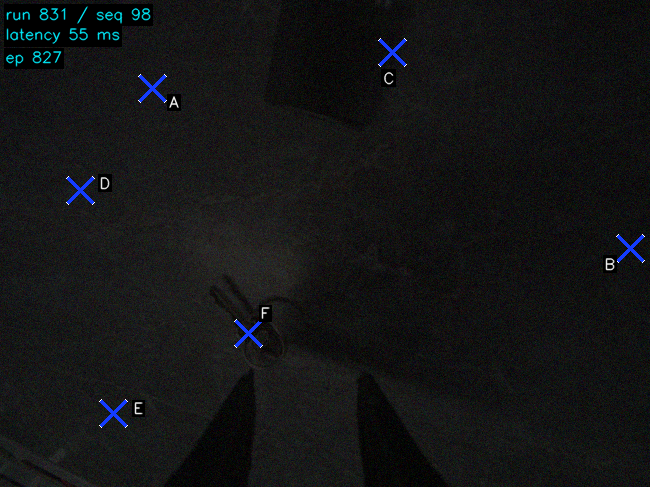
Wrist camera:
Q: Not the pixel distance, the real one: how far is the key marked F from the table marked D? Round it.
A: 9 centimeters
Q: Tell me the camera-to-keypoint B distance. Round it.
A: 9 centimeters
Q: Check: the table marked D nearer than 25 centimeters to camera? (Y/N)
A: Y
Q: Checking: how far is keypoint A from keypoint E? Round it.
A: 16 centimeters
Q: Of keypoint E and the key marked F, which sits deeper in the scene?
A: keypoint E
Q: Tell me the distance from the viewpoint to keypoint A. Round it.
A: 9 centimeters
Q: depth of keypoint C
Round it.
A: 8 centimeters
